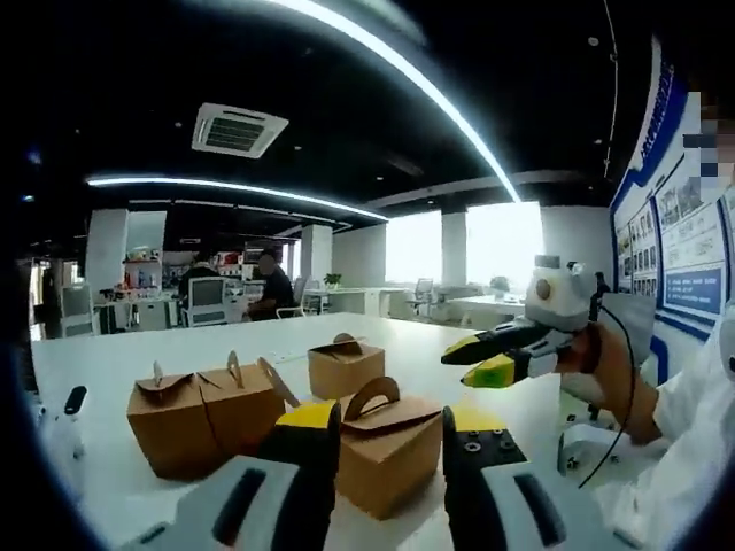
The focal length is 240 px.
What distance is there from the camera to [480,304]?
7.483ft

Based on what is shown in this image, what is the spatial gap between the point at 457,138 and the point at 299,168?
230.7cm

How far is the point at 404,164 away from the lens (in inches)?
131.04

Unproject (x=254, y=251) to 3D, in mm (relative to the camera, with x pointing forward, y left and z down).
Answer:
(2902, 1777, -598)

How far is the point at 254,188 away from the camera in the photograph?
3203 millimetres

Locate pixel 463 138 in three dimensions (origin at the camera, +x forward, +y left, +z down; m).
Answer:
(2.489, -0.991, -2.007)

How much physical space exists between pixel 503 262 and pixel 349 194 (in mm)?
3257

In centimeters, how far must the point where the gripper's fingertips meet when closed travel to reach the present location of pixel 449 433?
4.9

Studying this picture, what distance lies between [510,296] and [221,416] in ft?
10.373

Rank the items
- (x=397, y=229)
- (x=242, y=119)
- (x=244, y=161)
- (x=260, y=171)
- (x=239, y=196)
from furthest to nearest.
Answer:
(x=397, y=229) > (x=239, y=196) > (x=260, y=171) > (x=244, y=161) > (x=242, y=119)

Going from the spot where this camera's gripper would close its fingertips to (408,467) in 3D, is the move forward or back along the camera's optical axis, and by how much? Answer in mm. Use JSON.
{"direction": "forward", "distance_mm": 41}

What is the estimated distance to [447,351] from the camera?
240 mm

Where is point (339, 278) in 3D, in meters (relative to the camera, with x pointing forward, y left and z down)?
(4.534, 0.874, -0.335)

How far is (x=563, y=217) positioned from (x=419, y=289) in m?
3.201

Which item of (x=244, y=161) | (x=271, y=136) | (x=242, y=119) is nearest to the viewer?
(x=242, y=119)

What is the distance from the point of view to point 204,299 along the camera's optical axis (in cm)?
202.6

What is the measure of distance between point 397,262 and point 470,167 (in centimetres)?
273.5

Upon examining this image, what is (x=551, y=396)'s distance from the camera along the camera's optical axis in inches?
13.55

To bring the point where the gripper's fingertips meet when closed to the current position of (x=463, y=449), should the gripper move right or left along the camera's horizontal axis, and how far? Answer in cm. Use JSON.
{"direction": "right", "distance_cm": 3.0}

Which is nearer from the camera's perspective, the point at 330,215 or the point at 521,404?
the point at 521,404

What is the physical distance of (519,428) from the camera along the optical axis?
0.882ft

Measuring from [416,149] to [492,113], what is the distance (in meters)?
1.240

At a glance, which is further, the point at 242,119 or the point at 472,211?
the point at 472,211

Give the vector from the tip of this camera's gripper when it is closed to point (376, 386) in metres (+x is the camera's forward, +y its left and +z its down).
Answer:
(0.075, 0.005, 0.027)

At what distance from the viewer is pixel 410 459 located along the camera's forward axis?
0.545ft

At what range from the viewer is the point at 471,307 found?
2.343 metres

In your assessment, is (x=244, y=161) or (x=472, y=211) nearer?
(x=244, y=161)
